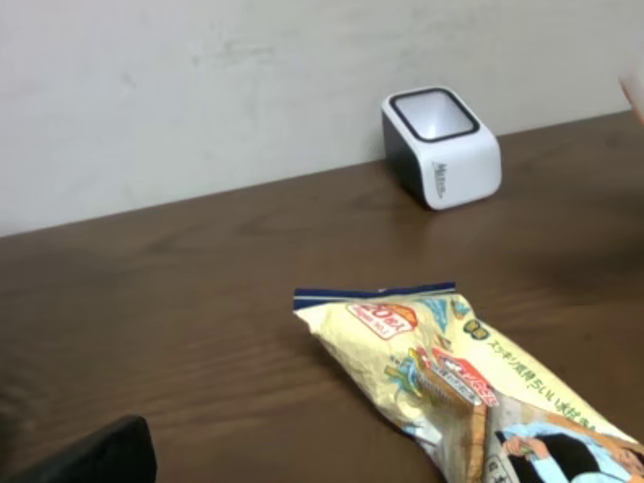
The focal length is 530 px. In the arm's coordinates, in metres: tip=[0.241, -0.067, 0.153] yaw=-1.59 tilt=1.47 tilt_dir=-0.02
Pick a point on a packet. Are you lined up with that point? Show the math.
Packet: pixel (547, 470)
Spot straight below the gripper: below the image
Gap right in the image ≈ 0.052 m
Gap up in the image ≈ 0.067 m
Image right, in the arm's axes = (cos(yaw), sin(yaw)) = (cos(-1.59), sin(-1.59)) = (-0.019, -1.000)
Image up, in the arm's axes = (-sin(yaw), cos(yaw)) = (1.000, -0.019)
Move = gap right * image right + gap up * image up = 0.052 * (-0.019, -1.000) + 0.067 * (1.000, -0.019) = (0.066, -0.053) m
Target = tip + move = (0.241, -0.067) + (0.066, -0.053) = (0.307, -0.120) m
Distance to move = sqrt(0.066^2 + (-0.053)^2) = 0.085 m
Lined up (within 0.02 m)? 0.085 >= 0.02, so no
